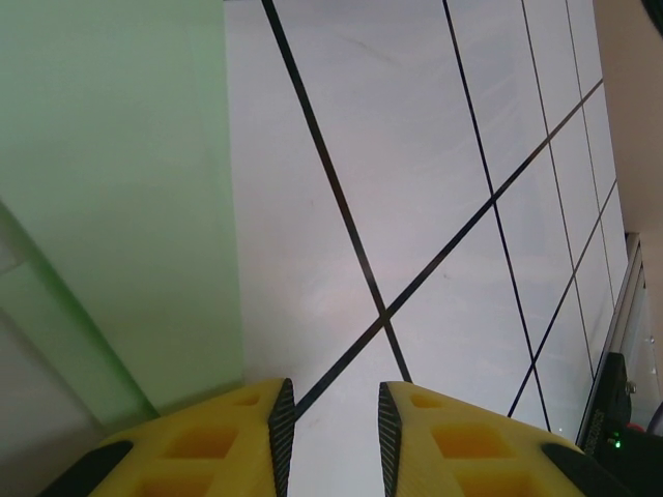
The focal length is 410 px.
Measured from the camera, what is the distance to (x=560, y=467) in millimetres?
56

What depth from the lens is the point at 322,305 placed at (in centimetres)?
11.5

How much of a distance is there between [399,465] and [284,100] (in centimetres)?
8.8

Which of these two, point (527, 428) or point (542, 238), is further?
point (542, 238)

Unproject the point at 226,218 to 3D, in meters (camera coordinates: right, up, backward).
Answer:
(-0.024, 0.007, -0.094)

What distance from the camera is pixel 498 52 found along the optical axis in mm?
209

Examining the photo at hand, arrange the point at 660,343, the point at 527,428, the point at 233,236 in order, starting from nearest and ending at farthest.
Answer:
the point at 527,428 < the point at 233,236 < the point at 660,343

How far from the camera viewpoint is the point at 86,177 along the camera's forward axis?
0.241 ft

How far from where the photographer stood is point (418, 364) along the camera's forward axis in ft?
0.483

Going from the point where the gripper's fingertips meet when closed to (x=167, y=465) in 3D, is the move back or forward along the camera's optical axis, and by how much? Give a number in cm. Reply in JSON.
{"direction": "back", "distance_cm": 3.7}

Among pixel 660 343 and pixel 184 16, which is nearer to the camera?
pixel 184 16

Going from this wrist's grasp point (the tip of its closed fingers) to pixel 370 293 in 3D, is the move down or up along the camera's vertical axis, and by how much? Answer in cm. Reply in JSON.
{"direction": "up", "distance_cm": 2.1}

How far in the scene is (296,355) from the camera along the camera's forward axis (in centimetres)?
10.7

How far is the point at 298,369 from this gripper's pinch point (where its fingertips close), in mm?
17

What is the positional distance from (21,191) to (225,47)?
0.054 meters

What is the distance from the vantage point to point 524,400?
8.60 inches

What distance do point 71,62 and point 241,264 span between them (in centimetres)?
5.1

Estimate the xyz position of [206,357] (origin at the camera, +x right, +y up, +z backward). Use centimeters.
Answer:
(-2.7, -2.3, -8.9)

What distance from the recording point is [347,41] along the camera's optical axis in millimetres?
125

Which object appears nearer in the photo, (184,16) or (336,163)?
(184,16)

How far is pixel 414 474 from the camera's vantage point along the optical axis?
6.0 centimetres

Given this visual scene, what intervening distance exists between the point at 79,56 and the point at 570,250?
0.305 m

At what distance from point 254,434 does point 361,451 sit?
0.070 metres

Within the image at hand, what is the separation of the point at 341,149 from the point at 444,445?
0.084 metres

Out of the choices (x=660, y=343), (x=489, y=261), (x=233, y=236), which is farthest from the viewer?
(x=660, y=343)

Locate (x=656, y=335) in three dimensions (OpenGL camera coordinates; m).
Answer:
(0.435, -0.113, -0.540)

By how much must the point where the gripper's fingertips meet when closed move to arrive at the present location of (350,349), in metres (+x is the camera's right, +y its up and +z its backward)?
(0.005, 0.005, -0.028)
